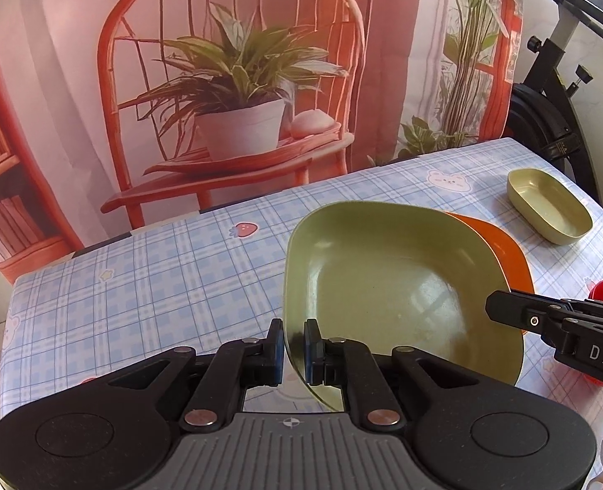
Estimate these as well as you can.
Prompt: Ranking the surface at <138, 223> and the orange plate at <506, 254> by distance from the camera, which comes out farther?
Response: surface at <138, 223>

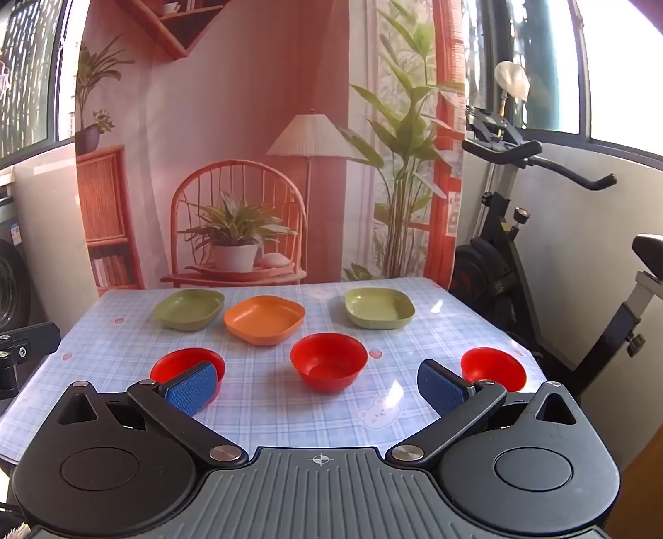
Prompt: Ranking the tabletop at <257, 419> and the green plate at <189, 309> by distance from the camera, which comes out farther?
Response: green plate

